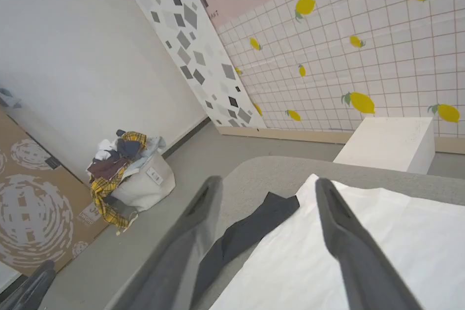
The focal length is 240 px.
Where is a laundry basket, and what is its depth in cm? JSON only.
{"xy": [145, 187], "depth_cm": 140.1}
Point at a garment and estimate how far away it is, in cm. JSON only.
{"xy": [246, 232], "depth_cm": 39.3}
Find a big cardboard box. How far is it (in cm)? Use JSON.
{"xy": [21, 210], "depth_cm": 123.4}
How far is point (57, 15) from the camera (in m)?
1.327
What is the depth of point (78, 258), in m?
1.445
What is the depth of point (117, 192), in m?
1.365
